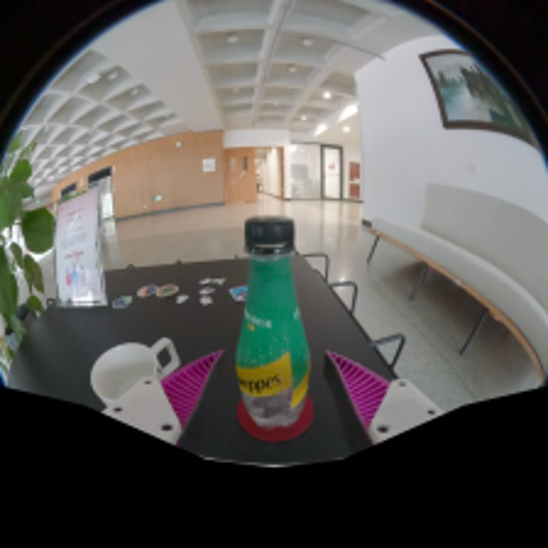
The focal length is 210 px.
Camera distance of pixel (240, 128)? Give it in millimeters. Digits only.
6247

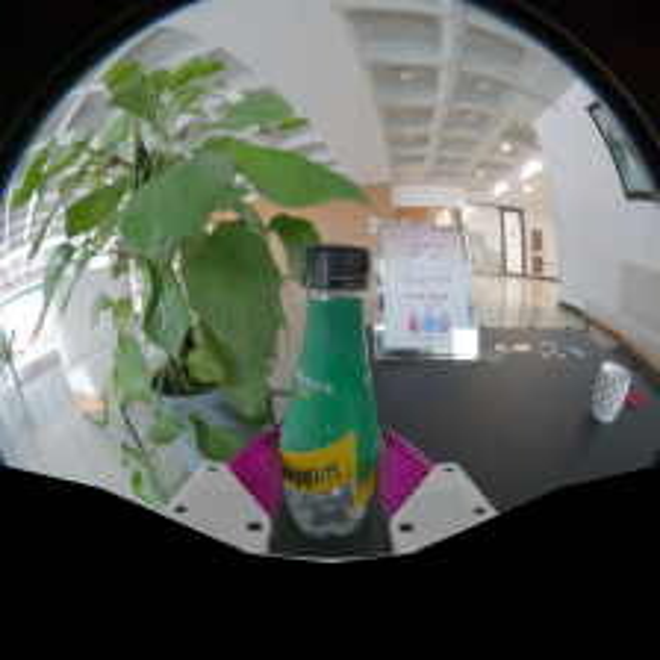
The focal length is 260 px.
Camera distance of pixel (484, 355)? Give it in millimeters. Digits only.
543

